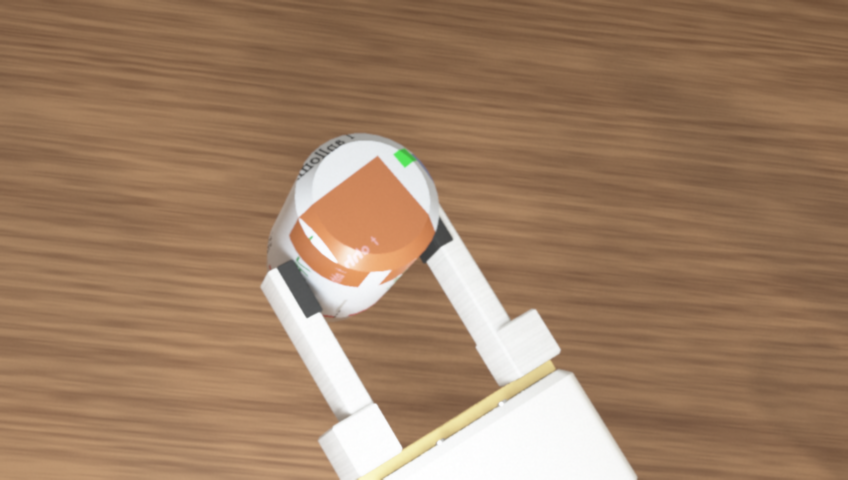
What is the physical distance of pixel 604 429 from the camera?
0.480 metres

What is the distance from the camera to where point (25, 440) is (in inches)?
25.39

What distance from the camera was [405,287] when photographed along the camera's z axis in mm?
719

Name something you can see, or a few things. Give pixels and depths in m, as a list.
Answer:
- jar [355, 221]: 0.443 m

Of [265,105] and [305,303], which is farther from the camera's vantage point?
[265,105]

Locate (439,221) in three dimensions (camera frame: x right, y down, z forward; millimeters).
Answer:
(7, -8, 495)

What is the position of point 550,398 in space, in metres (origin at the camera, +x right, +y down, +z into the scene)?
(0.056, 0.070, 0.476)

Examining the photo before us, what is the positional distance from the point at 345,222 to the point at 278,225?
5.3cm

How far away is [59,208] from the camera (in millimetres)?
707

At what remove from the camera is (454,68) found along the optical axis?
2.604 ft

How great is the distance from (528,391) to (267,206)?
1.006 feet

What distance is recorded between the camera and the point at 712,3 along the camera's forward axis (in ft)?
2.796

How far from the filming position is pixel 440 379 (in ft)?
2.285

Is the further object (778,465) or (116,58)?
(116,58)

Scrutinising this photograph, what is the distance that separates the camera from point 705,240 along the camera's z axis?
765 mm

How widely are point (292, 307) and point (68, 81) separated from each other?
36.7 cm

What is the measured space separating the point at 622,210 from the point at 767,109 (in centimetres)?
15.2
